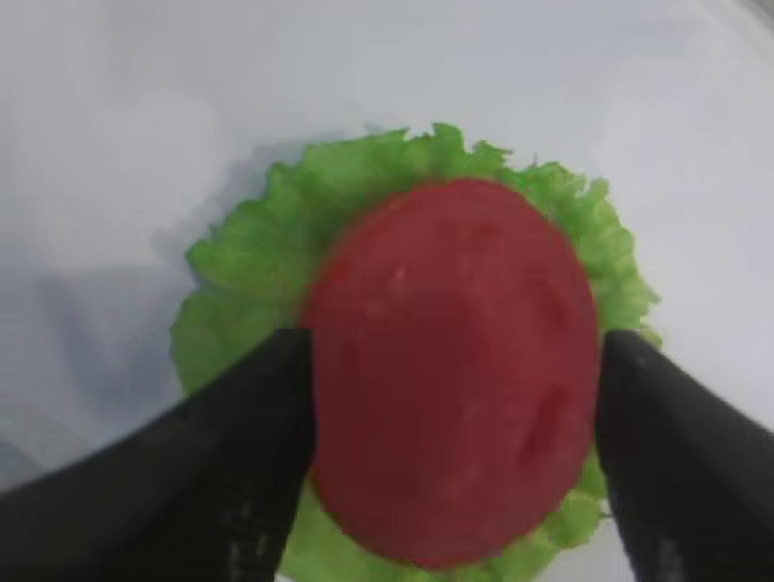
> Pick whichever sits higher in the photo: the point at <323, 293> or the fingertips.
the point at <323, 293>
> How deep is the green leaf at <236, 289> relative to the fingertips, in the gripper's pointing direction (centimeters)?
about 4.4 centimeters
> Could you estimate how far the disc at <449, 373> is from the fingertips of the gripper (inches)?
about 0.1 inches
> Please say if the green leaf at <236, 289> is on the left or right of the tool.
left
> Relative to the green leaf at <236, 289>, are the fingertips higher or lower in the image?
lower
